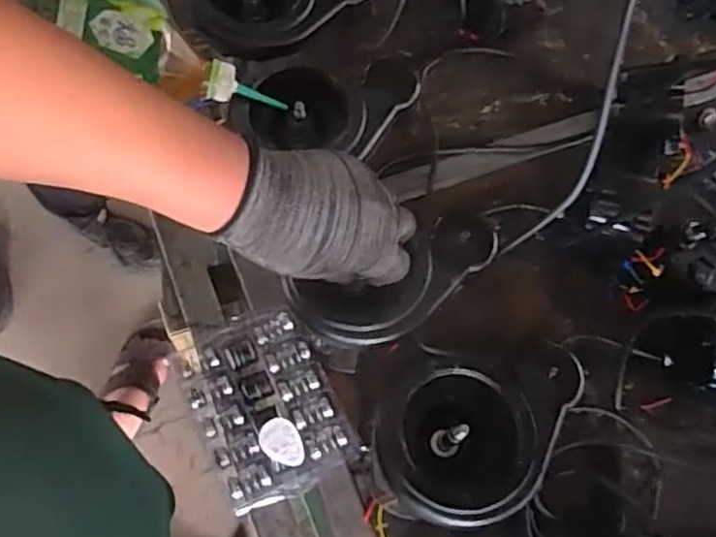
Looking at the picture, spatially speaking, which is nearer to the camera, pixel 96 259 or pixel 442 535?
pixel 442 535

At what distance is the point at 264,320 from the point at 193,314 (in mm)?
79

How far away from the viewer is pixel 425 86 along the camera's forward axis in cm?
82.4

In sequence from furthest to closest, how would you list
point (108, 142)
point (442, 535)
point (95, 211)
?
point (95, 211)
point (442, 535)
point (108, 142)

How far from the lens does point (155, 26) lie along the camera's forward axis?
518 millimetres

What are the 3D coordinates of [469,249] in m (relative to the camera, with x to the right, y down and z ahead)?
(0.089, -0.015, 0.553)

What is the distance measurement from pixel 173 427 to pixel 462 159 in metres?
0.91

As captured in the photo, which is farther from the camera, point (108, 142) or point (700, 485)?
point (700, 485)

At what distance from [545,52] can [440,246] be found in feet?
1.45

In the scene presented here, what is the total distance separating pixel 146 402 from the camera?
4.496 ft

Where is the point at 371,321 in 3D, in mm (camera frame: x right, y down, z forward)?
(10, 40, 521)

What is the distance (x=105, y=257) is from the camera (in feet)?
5.13

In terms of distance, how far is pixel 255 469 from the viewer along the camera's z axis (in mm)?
634

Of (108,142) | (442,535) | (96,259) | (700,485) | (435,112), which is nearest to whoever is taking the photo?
(108,142)

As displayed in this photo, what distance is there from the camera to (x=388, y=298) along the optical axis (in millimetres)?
538

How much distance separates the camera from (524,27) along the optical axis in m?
0.87

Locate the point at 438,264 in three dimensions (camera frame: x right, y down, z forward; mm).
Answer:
(63, -3, 543)

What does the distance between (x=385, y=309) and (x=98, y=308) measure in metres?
1.21

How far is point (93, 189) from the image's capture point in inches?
15.81

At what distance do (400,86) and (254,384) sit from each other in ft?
1.01

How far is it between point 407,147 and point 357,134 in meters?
0.21

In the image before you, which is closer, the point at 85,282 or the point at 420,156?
the point at 420,156

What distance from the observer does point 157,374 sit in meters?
1.40
